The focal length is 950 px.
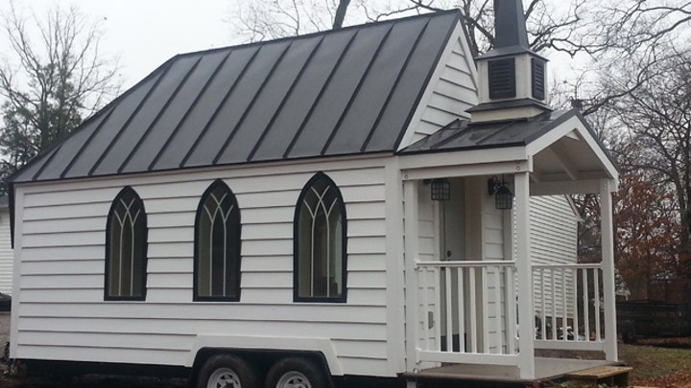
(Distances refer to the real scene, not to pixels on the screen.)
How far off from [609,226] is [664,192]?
18682 millimetres

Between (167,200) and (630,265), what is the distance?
18.2 meters

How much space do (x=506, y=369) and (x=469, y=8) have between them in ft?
69.6

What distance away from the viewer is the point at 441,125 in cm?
1202

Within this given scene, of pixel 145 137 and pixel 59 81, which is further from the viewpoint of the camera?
pixel 59 81

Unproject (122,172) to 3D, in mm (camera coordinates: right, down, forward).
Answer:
(-3081, -291, 13062)

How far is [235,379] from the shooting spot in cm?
1177

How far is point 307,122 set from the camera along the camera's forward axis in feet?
39.8

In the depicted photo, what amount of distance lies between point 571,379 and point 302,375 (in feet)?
10.2

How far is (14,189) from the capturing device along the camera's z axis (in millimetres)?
14203

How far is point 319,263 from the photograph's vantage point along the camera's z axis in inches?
453

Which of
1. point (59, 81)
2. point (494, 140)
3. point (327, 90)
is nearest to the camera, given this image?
point (494, 140)

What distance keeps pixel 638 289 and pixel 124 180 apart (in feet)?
64.4

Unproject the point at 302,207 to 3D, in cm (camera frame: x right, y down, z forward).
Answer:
(-53, 17, 1163)

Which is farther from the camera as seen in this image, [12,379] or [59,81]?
[59,81]

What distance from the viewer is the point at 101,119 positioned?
48.6ft

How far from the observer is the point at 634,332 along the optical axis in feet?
72.5

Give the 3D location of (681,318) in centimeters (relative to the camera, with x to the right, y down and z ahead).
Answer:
(800, 297, 2250)

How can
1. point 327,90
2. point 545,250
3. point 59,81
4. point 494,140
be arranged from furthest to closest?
point 59,81, point 545,250, point 327,90, point 494,140

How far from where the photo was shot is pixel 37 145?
39719 mm

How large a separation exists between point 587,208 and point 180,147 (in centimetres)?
2295

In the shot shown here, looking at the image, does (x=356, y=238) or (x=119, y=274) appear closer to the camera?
(x=356, y=238)

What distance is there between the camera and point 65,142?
14.6m
